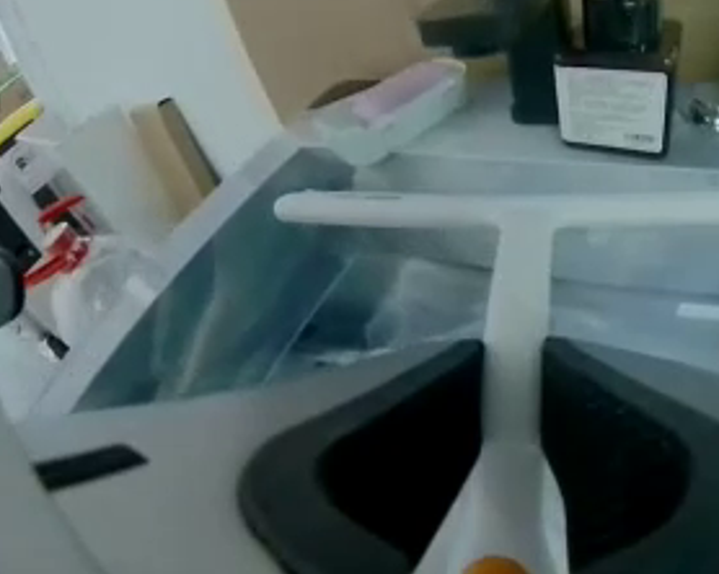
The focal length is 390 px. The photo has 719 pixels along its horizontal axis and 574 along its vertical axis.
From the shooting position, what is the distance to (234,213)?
0.310 metres

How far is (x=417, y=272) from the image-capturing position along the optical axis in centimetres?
37.6

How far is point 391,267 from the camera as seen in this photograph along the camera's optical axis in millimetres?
395

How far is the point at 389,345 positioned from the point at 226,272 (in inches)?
5.42

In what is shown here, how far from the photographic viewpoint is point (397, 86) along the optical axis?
0.934 ft

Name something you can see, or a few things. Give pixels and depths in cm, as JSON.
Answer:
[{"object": "squeegee", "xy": [552, 202], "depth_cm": 12.0}]

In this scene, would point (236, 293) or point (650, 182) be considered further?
point (236, 293)

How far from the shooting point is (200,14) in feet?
1.717

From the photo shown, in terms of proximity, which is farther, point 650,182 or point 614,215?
point 650,182

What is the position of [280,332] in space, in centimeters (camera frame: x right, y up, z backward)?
(-6.8, -4.0, -37.3)

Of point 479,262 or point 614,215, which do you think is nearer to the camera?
point 614,215

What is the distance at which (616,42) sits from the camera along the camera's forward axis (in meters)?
0.138

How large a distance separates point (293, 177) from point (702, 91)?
332 millimetres

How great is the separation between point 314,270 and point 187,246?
118 millimetres

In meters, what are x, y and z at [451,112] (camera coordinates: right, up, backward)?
(0.065, 0.134, -0.280)

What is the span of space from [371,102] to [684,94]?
240mm

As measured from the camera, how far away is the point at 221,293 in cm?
31.8

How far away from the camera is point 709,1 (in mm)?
147
